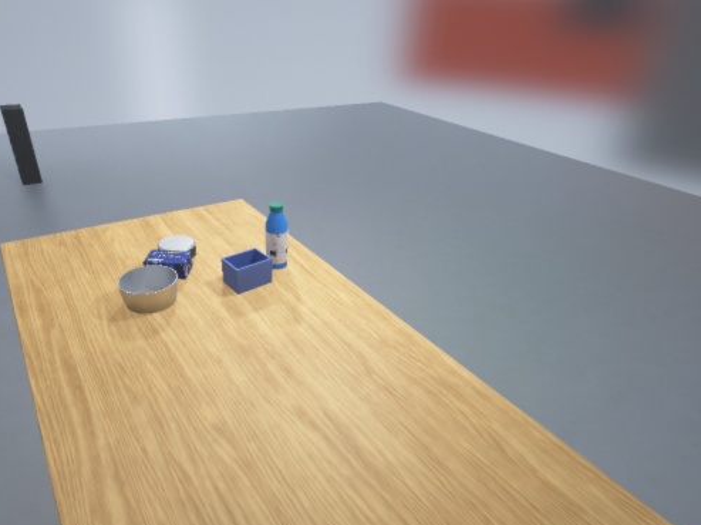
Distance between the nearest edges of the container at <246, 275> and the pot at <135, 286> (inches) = 3.8
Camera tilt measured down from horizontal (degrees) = 29
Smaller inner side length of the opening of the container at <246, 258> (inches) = 2.2
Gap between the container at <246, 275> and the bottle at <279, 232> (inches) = 1.1
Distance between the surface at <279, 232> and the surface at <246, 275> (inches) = 5.0
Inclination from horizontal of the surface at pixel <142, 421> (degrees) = 0
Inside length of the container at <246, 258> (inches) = 3.1
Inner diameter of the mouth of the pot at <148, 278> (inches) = 4.2
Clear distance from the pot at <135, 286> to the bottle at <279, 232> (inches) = 8.3
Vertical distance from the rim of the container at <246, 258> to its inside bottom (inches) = 2.2
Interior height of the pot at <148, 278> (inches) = 1.9
